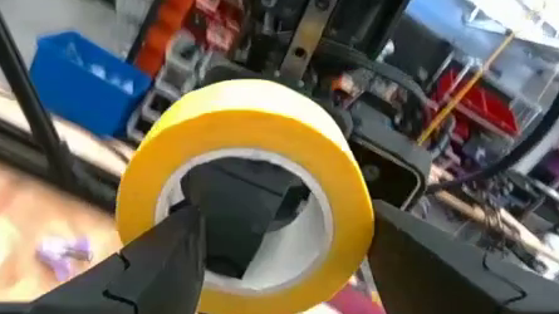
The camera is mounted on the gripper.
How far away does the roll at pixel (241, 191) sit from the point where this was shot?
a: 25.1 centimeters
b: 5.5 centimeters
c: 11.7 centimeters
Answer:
c
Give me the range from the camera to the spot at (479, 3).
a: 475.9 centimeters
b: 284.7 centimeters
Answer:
a
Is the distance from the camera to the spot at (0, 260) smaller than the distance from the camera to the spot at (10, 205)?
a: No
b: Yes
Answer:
b
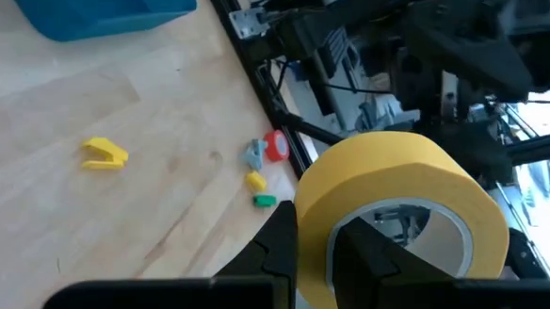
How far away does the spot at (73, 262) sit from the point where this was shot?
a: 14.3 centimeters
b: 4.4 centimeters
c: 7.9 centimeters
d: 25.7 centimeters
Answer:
d
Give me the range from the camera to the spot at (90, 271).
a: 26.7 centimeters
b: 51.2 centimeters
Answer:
a
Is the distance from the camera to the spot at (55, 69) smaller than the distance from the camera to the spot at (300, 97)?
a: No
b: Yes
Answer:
b
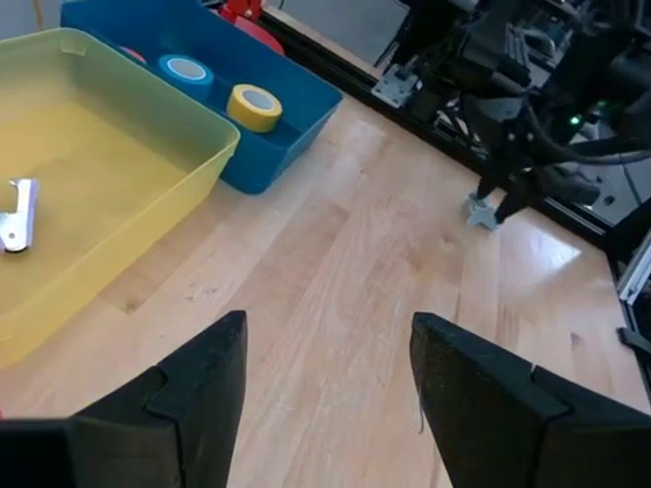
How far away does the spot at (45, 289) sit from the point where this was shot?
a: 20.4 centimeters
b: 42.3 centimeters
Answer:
a
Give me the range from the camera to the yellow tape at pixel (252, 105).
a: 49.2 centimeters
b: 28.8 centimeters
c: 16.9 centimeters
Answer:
a
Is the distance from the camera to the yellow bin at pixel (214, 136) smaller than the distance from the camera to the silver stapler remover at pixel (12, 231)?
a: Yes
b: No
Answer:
b
